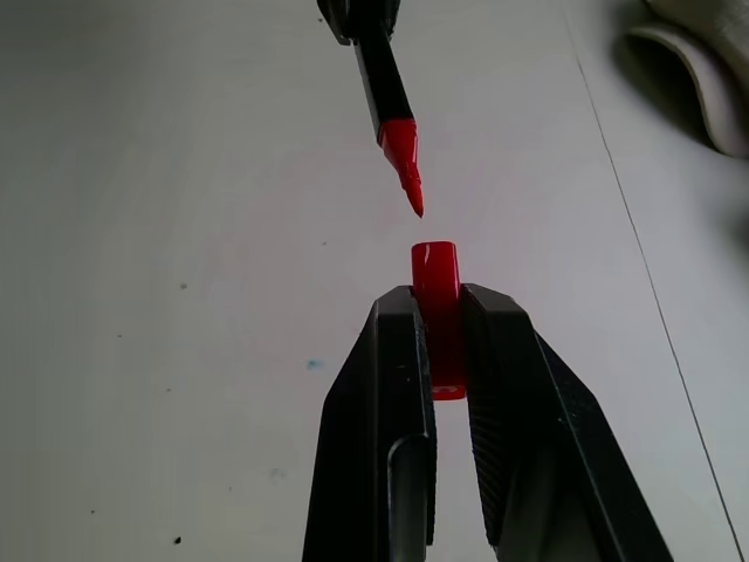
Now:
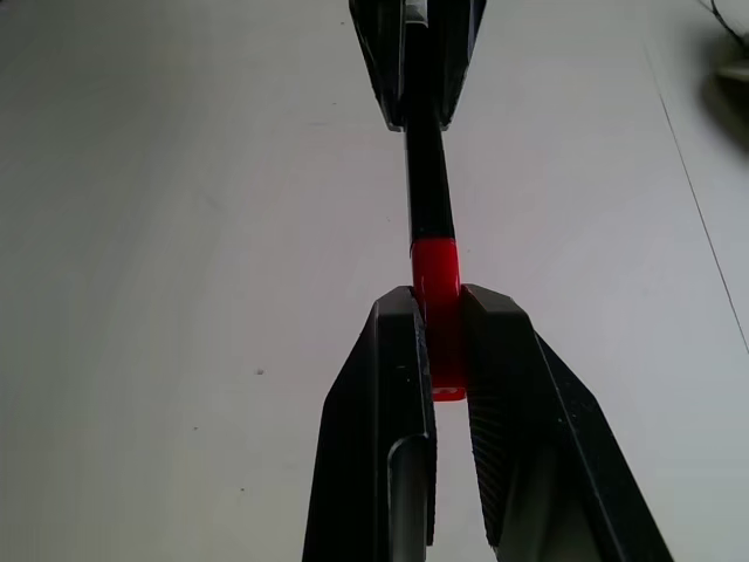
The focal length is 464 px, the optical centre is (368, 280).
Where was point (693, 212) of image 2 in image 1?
[610, 160]
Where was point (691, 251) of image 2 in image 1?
[608, 194]
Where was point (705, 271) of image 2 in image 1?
[620, 211]
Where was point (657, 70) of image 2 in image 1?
[579, 34]
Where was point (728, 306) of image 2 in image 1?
[640, 241]
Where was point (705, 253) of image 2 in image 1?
[620, 196]
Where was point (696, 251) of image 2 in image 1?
[613, 194]
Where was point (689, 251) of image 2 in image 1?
[607, 194]
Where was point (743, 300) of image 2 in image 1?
[652, 235]
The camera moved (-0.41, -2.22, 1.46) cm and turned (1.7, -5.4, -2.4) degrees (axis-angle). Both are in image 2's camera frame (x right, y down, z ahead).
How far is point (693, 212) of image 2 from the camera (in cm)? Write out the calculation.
Same point in image 1: (610, 160)
Lens distortion: small
With the camera's turn undone = (610, 160) rotated by (-1.7, 5.4, 2.4) degrees = (672, 180)
Shift in y = 180 - 212 = -32 px
Pixels from centre = 180 - 280 = -100 px
Depth = (focal length × move down - pixels from centre × move ahead) / shift = (464 × (-2.22) - (-100) × 1.46) / (-32) = (-1030.08 - (-146)) / (-32) = -884.08 / (-32) = 27.6 cm
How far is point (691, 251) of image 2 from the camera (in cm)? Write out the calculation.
Same point in image 1: (608, 194)
Lens distortion: small
With the camera's turn undone = (608, 194) rotated by (-1.7, 5.4, 2.4) degrees = (668, 215)
Shift in y = 215 - 251 = -36 px
Pixels from centre = 215 - 280 = -65 px
Depth = (focal length × move down - pixels from centre × move ahead) / shift = (464 × (-2.22) - (-65) × 1.46) / (-36) = (-1030.08 - (-94.9)) / (-36) = -935.18 / (-36) = 26.0 cm
